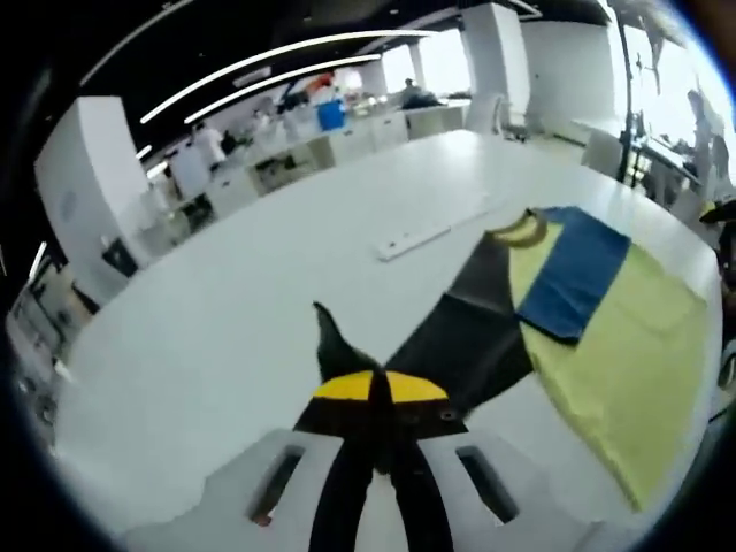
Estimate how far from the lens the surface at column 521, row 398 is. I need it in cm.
17.4 cm.
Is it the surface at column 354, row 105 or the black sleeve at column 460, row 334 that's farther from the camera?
The surface at column 354, row 105.
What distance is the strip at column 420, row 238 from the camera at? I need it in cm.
38.5 cm.
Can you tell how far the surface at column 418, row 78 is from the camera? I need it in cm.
436.2 cm.
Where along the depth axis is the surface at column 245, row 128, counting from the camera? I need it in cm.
466.9 cm.
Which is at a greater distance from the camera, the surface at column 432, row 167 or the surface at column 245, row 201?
The surface at column 245, row 201.
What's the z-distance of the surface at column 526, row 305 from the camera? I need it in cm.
24.1 cm.
